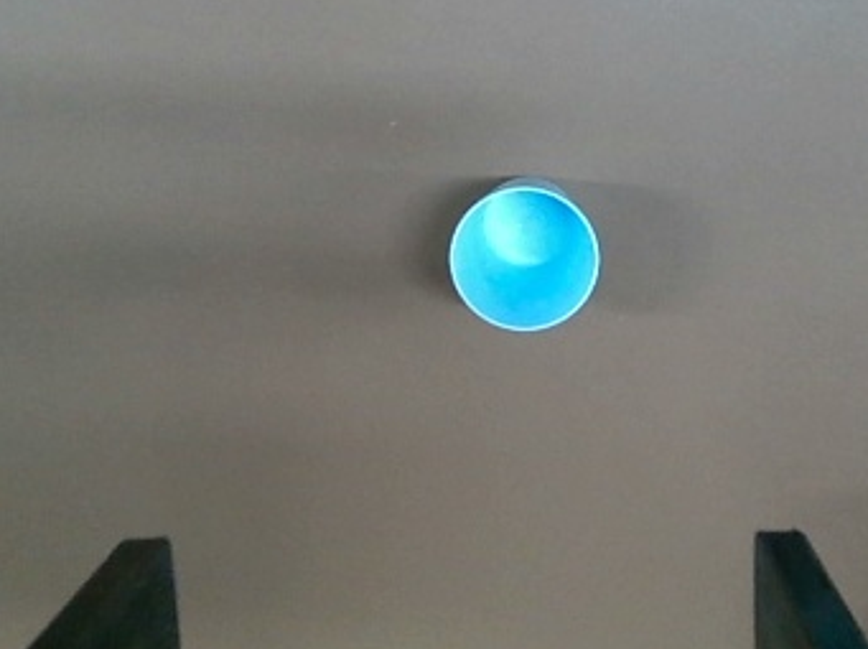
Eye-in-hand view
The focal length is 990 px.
Is the fingertip distance to the sky-blue cup at (528, 255) shorter than 23 cm? Reply YES or NO. -> NO
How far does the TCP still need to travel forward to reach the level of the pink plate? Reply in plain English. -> I can't tell, because I don't see any pink plate.
